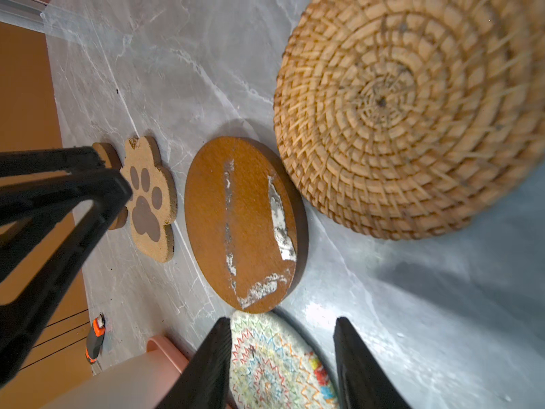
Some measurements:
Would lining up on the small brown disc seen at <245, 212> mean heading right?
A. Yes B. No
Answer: B
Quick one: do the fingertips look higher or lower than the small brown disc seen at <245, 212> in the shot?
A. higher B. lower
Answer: B
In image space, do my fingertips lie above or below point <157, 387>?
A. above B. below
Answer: A
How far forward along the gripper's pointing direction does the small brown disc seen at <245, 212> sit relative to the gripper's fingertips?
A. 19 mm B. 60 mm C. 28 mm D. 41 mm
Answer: B
